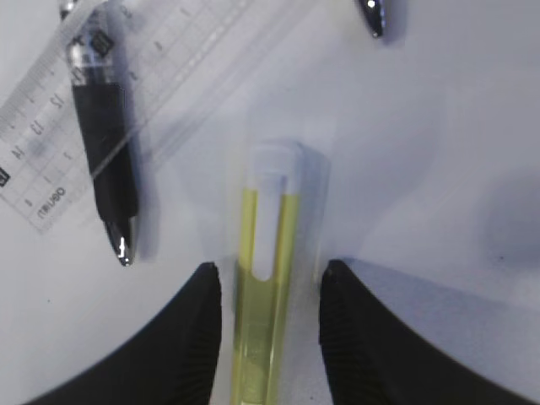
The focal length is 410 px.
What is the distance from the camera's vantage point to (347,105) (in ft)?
0.357

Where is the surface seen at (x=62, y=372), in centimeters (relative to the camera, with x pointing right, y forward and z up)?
(-7.7, 15.5, -6.9)

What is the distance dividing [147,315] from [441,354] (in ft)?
0.324

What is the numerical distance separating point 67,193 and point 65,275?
3.9cm

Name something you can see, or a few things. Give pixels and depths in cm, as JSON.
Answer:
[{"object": "ruler", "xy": [160, 75], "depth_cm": 10.9}, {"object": "knife", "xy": [268, 227], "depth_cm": 11.0}, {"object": "pen", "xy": [105, 152], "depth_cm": 11.4}]

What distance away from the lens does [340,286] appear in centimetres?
9.9

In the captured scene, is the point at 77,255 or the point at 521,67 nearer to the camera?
the point at 521,67

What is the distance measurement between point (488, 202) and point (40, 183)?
0.402ft

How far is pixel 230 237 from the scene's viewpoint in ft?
0.414

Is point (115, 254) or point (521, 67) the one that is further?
point (115, 254)

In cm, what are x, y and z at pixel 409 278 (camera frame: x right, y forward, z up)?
(4.0, 12.0, -2.6)

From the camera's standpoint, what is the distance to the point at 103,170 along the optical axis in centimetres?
11.7

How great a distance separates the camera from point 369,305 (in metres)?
0.091

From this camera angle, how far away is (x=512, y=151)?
105 mm

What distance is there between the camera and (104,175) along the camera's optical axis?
11.7 cm

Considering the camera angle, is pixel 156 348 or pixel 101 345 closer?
pixel 156 348

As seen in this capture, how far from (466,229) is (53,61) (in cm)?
11.8

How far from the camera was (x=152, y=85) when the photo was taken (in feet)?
0.362
